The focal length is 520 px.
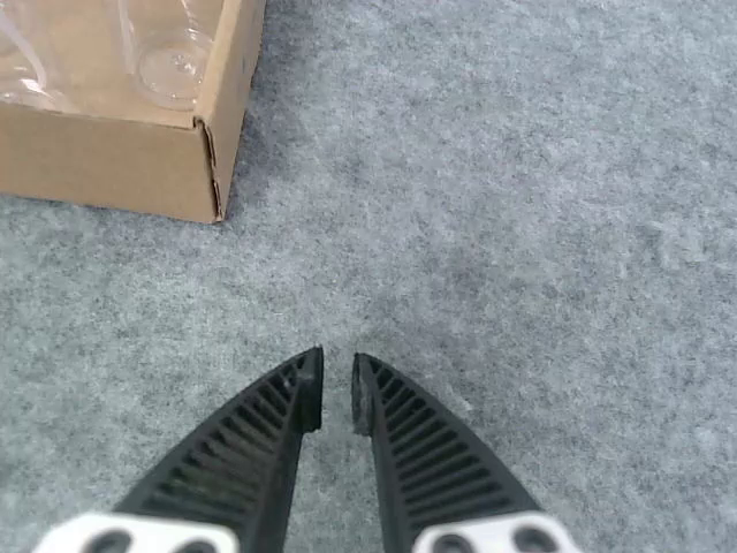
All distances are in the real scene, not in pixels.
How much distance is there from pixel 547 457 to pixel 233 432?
0.385 ft

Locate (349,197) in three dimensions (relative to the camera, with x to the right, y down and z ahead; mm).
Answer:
(-11, -30, 197)

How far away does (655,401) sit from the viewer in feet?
0.622

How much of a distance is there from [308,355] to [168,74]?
12.5cm

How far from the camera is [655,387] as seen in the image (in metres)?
0.192

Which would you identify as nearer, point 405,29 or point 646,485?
point 646,485

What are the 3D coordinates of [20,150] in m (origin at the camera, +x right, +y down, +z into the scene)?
(-0.100, -0.036, 0.145)

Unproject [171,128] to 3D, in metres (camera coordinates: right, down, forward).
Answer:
(-0.054, -0.038, 0.134)

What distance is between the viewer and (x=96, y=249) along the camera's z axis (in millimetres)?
173

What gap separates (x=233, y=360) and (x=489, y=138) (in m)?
0.136

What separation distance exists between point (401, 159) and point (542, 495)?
0.132 m

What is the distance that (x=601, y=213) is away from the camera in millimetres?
215

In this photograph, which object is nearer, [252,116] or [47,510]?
[47,510]

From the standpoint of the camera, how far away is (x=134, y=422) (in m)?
0.156

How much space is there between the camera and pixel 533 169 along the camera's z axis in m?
0.217

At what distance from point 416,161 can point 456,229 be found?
33mm

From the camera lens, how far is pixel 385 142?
8.21 inches

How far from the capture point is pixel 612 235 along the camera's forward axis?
0.212 metres

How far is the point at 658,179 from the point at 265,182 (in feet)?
0.550

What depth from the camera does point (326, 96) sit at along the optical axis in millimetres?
212
